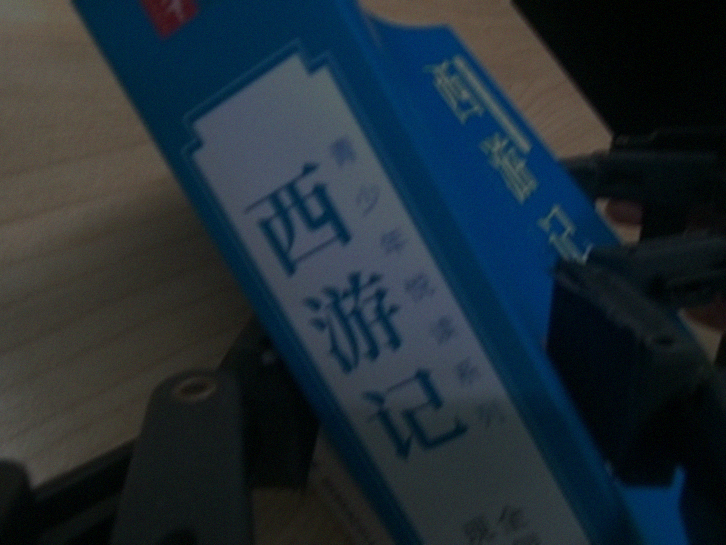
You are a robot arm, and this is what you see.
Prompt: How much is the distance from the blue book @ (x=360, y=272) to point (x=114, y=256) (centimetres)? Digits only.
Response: 8.4

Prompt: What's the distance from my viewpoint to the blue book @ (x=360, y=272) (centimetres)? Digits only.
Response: 6.9

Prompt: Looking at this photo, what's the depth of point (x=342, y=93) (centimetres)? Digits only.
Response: 6.3

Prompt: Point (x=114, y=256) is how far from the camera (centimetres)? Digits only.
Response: 12.7

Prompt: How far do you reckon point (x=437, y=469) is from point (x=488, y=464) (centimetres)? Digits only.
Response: 0.7

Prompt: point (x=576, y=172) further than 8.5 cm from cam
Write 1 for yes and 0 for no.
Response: 1

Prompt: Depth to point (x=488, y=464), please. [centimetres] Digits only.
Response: 7.2

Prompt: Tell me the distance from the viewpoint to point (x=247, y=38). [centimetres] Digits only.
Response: 6.3

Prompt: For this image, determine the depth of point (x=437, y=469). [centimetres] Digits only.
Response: 7.4

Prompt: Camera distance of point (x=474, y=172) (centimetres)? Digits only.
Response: 15.5

